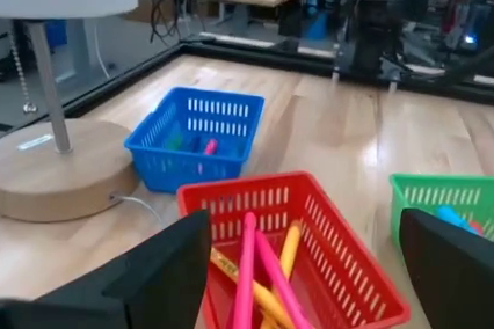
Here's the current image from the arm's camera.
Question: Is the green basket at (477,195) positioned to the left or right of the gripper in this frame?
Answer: right

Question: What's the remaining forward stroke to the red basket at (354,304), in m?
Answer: 0.113 meters

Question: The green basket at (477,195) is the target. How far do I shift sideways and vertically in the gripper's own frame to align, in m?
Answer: right 0.176 meters; down 0.090 meters

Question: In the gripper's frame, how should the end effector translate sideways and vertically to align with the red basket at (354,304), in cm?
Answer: right 4.4 centimeters; down 12.4 centimeters

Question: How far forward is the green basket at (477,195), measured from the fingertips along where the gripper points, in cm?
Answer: 21.9 centimeters

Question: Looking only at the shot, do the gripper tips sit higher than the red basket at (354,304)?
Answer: yes

